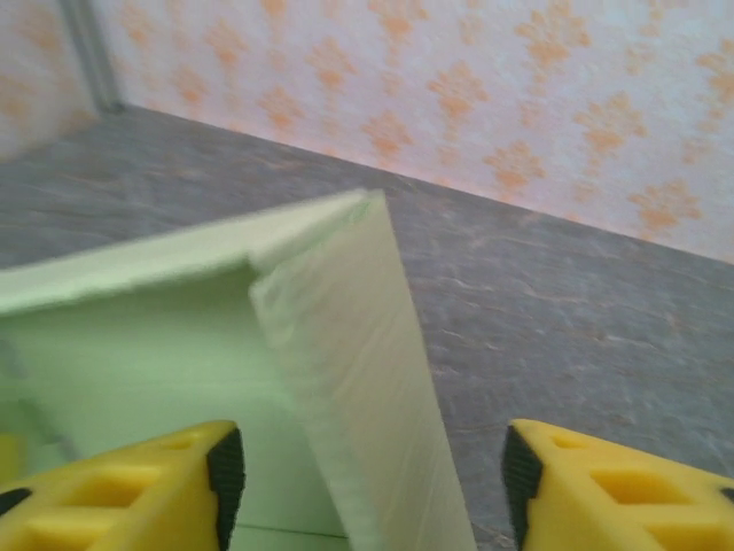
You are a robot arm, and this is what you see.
- delta to the paper box located at (271, 321) (gripper frame) (cm; use signs: + is left and down and forward): (1.3, -4.3, -2.2)
